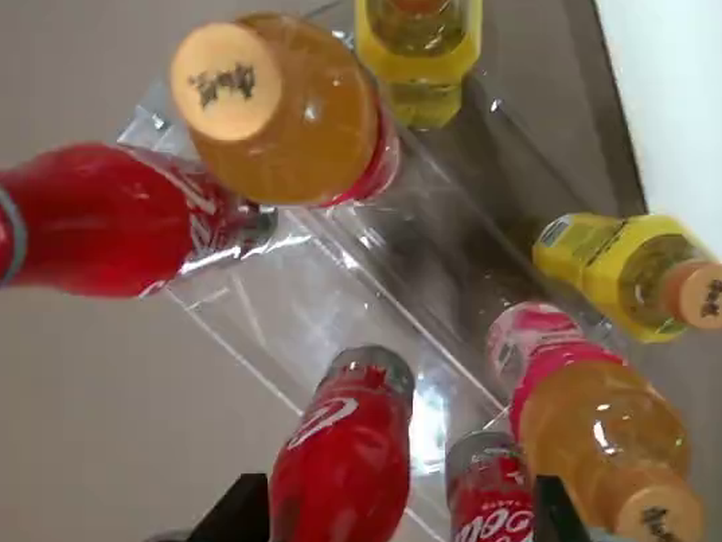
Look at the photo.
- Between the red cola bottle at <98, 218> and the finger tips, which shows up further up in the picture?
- the red cola bottle at <98, 218>
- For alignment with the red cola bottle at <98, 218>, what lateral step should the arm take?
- left: 8 cm
